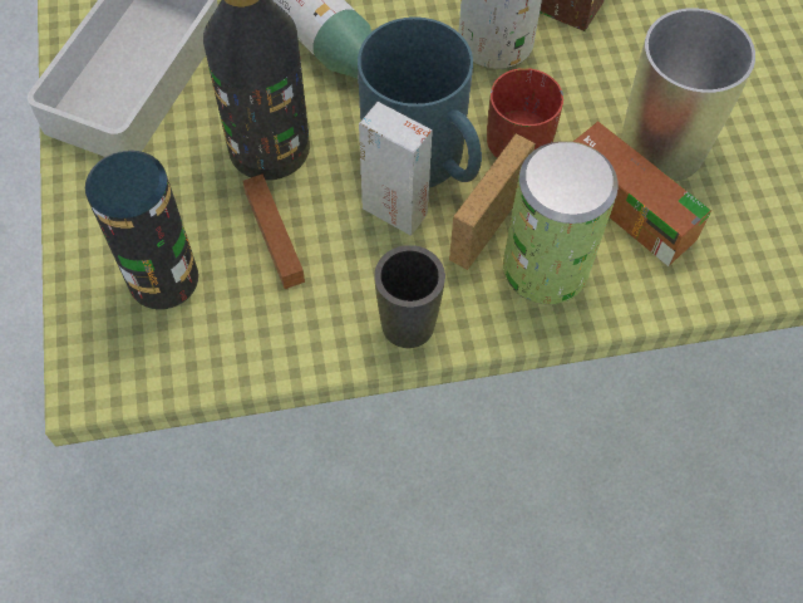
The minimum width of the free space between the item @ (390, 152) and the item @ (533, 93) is 78 millimeters.
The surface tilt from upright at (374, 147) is 0°.
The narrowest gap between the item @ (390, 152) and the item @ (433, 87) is 6 millimeters.
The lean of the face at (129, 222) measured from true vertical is 1°.
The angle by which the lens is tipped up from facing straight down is 28°.
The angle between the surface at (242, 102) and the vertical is 0°.
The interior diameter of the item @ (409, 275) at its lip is 40 millimeters.
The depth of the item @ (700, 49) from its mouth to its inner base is 112 millimeters.
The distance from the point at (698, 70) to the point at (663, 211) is 129 millimeters.
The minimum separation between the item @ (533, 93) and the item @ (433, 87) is 18 millimeters.
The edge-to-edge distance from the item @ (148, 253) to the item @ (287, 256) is 56 millimeters.
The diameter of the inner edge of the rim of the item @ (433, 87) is 80 millimeters.
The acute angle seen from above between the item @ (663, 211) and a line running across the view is 47°.
